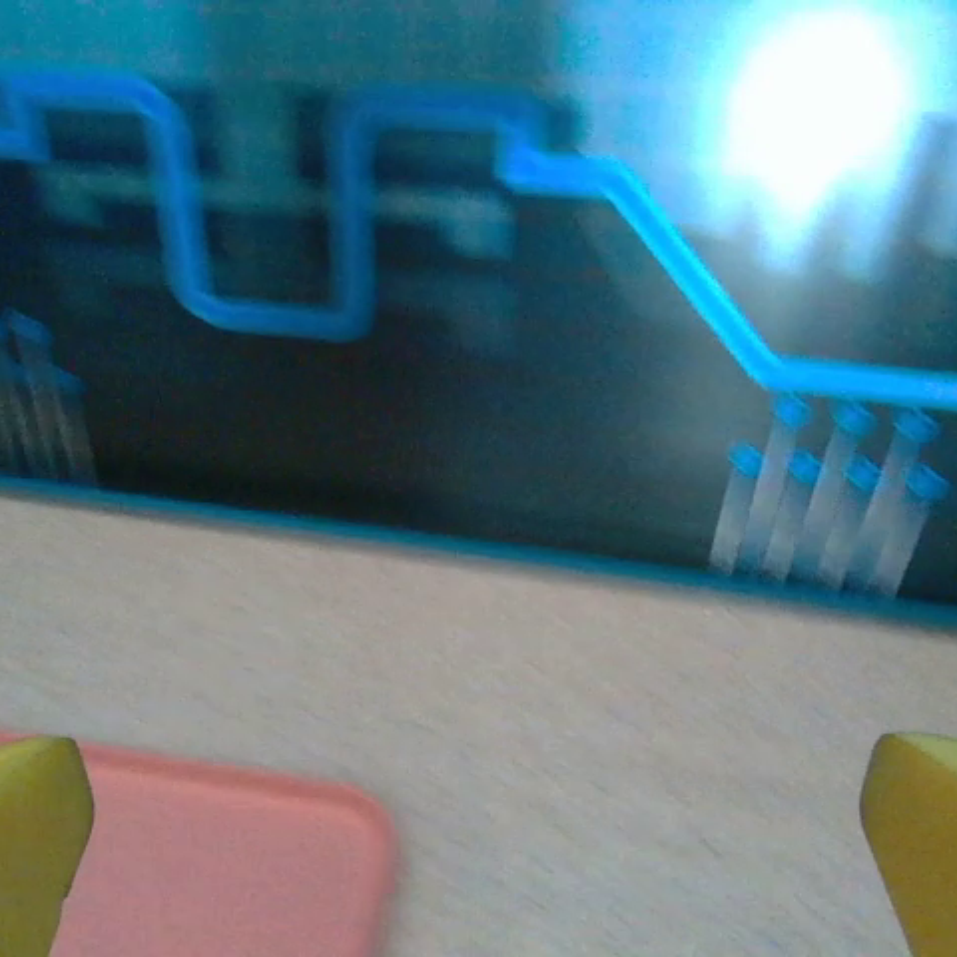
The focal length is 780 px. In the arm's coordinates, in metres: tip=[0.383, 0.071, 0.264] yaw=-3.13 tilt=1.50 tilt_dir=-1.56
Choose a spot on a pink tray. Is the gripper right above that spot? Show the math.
Pink tray: at (212, 862)
Going straight down, the gripper lands: below the image
Offset right in the image ~ -0.106 m
Offset up in the image ~ 0.152 m
Image right, in the arm's axes = (cos(yaw), sin(yaw)) = (cos(-3.13), sin(-3.13)) = (-1.000, -0.012)
Image up, in the arm's axes = (-sin(yaw), cos(yaw)) = (0.012, -1.000)
Move = offset right * image right + offset up * image up = -0.106 * (-1.000, -0.012) + 0.152 * (0.012, -1.000) = (0.108, -0.151) m
Goal = tip + move = (0.383, 0.071) + (0.108, -0.151) = (0.491, -0.080) m
Length of the move = sqrt(0.108**2 + (-0.151)**2) = 0.186 m
Lined up (within 0.02 m)? 0.186 >= 0.02, so no
